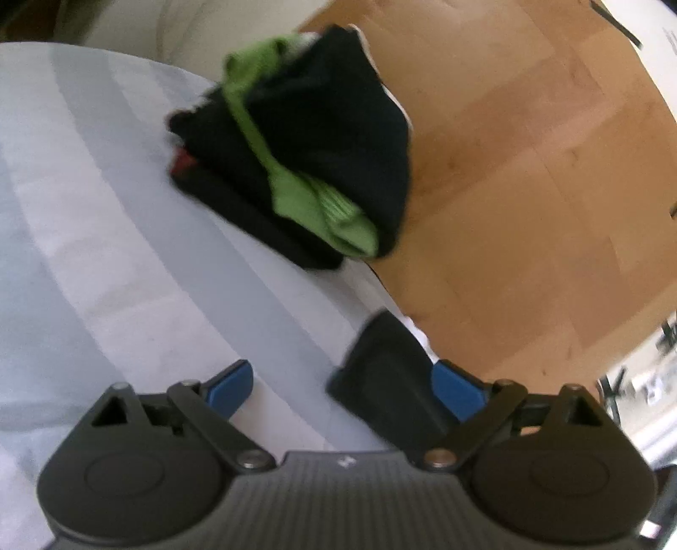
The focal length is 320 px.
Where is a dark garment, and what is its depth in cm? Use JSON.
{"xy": [194, 178], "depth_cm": 18.0}
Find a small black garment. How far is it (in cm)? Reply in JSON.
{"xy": [325, 115], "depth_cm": 20.4}
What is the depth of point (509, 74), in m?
0.291
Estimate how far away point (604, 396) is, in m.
0.445
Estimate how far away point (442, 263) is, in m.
0.421
